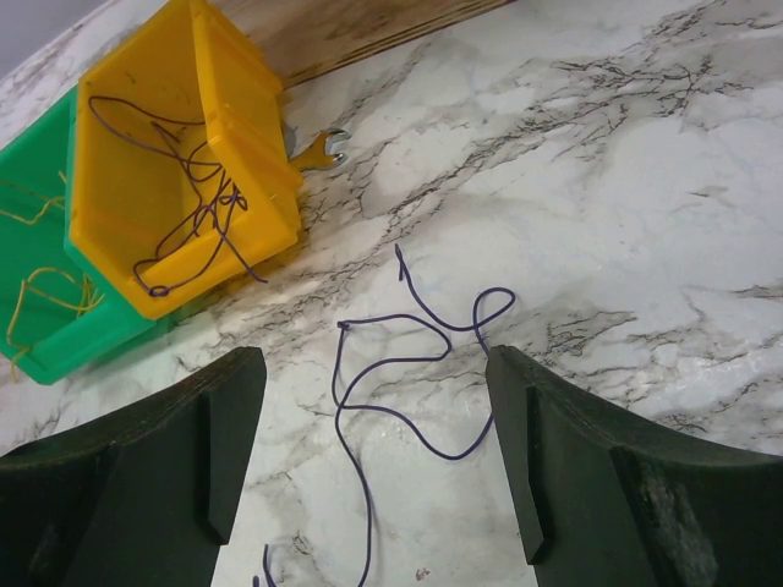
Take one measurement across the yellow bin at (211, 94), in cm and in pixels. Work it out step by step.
Actual size ≈ 17.6 cm
Edge pixels: (80, 251), (279, 81)
Size in pixels = √((279 − 80)² + (251 − 81)²) = 262 px
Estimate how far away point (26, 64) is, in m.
0.620
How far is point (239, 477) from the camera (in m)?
0.125
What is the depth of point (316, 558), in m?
0.248
